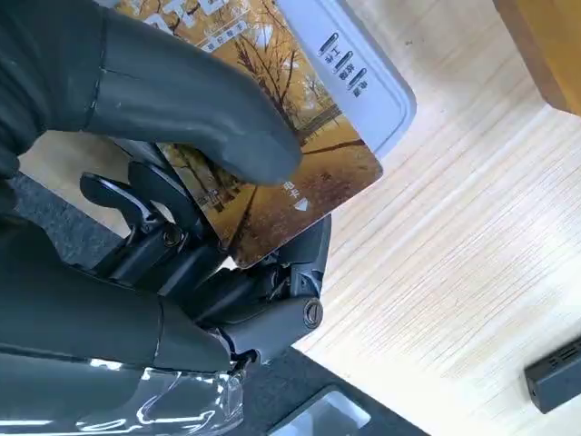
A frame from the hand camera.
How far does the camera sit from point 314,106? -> Around 12 centimetres
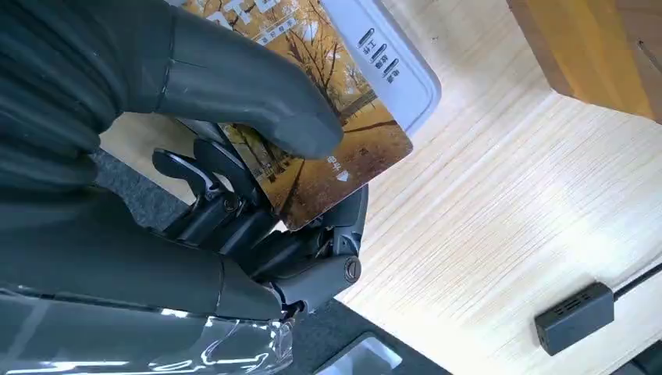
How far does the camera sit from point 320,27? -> Around 12 centimetres
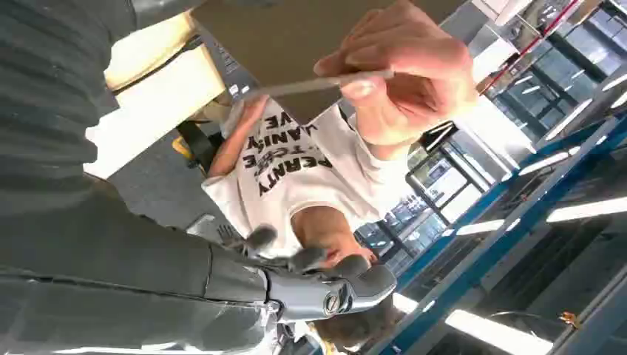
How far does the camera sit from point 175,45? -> Around 47 centimetres
